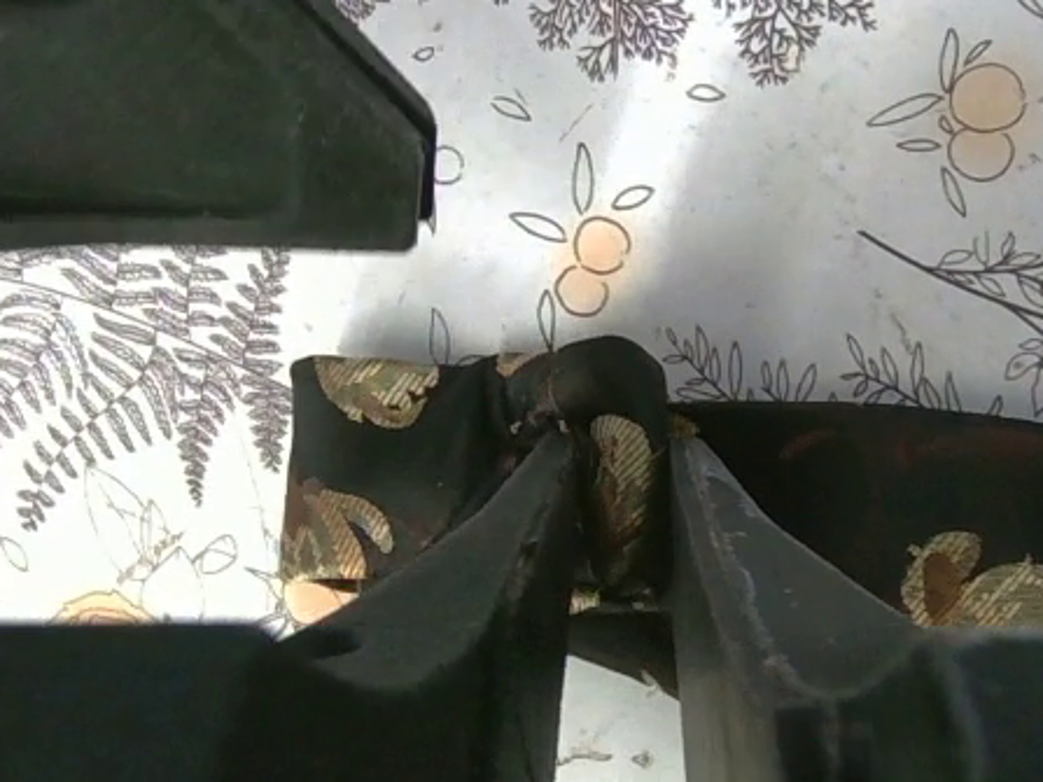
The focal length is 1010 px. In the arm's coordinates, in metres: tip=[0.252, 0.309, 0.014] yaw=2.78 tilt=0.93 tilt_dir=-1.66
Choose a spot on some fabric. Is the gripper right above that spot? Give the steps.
Fabric: at (1009, 524)
Where the gripper would land: (624, 462)
Offset right in the picture ≈ 0.054 m
Offset up in the picture ≈ -0.006 m
Picture right, in the arm's axes = (cos(yaw), sin(yaw)) = (cos(2.78), sin(2.78)) = (-0.935, 0.354)
Picture up, in the arm's axes = (-sin(yaw), cos(yaw)) = (-0.354, -0.935)
Move = offset right · picture right + offset up · picture up = 0.054 · (-0.935, 0.354) + (-0.006) · (-0.354, -0.935) = (-0.048, 0.025) m
Target = tip + move = (0.252, 0.309) + (-0.048, 0.025) = (0.204, 0.334) m
Distance to move = √((-0.048)² + 0.025²) = 0.054 m
Lined up (within 0.02 m)? 0.054 ≥ 0.02, so no
